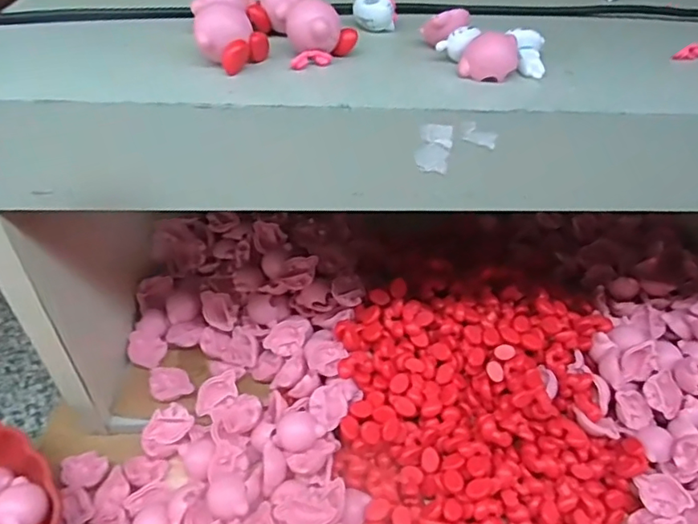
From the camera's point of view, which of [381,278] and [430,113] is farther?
[381,278]

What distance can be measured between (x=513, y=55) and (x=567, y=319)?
242 mm

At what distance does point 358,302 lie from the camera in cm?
44.7

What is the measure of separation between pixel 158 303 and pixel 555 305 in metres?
0.341

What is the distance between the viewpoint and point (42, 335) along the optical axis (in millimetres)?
346

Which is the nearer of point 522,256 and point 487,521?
point 487,521

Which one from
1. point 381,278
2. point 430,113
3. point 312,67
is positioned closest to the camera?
point 430,113

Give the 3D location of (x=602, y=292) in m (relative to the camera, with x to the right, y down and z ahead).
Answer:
(0.228, 0.027, 0.466)

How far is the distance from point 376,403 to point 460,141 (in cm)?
21.9

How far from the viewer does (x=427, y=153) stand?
270 mm

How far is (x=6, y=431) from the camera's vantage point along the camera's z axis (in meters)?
0.381

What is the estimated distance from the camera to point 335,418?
0.396 m

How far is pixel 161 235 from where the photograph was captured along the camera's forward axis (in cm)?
50.2

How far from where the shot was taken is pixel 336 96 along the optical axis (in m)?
0.262

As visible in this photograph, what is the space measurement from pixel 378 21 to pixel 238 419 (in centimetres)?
28.6

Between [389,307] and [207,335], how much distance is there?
158 mm

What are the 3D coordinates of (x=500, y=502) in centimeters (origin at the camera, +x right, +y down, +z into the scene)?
(10.5, 16.7, 36.7)

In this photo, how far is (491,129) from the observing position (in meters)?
0.263

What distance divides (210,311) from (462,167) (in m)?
0.277

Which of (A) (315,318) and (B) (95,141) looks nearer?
(B) (95,141)

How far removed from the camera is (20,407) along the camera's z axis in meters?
0.459

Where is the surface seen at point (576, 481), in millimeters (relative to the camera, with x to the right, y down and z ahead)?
(164, 158, 377)

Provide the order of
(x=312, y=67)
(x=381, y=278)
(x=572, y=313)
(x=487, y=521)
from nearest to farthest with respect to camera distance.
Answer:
(x=312, y=67) → (x=487, y=521) → (x=572, y=313) → (x=381, y=278)
